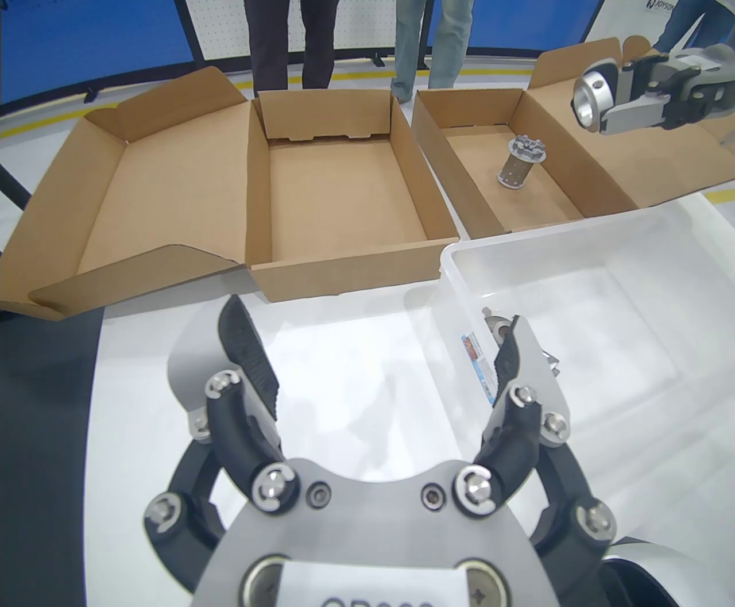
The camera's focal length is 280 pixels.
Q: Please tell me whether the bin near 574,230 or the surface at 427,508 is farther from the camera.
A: The bin near 574,230 sits farther back.
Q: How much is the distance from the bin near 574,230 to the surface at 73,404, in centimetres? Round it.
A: Estimated: 54 cm.
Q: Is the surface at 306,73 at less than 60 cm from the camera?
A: No
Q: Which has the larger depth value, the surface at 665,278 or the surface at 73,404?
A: The farther one is the surface at 665,278.
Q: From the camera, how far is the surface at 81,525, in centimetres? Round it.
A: About 22 cm.
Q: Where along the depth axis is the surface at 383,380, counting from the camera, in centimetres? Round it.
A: About 28 cm from the camera.
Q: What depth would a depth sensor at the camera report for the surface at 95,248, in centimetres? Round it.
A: It's roughly 31 cm from the lens.
